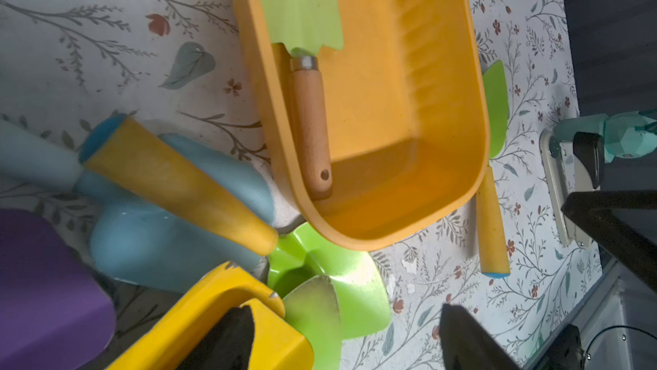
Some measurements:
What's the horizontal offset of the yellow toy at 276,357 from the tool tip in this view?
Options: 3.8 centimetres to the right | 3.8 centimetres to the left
3.8 centimetres to the left
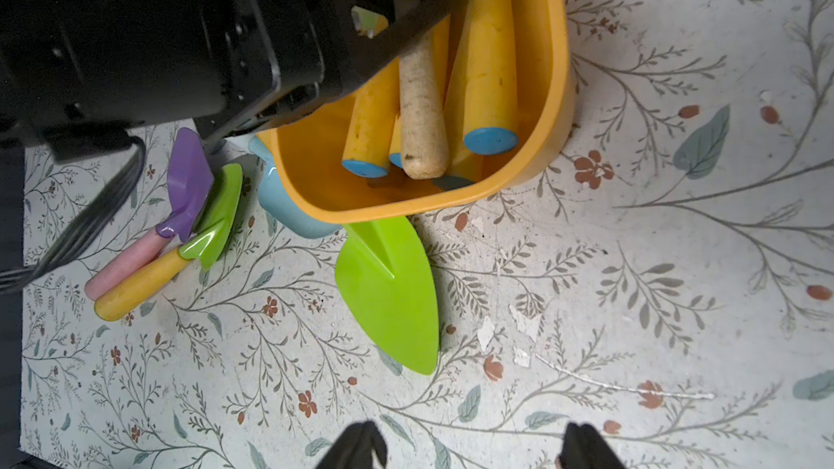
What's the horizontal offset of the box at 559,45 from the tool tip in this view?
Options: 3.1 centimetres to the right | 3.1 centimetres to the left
3.1 centimetres to the right
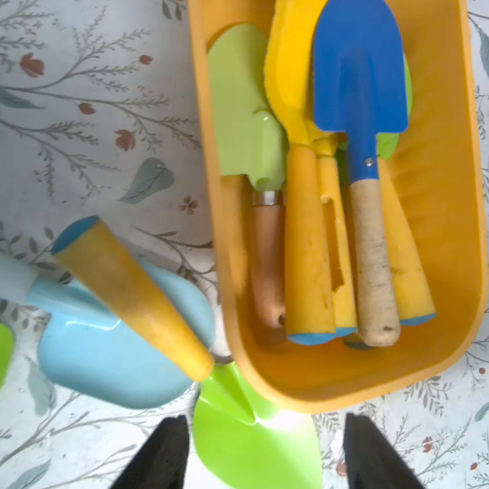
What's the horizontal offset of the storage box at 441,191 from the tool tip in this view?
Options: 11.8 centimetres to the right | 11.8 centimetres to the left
11.8 centimetres to the right
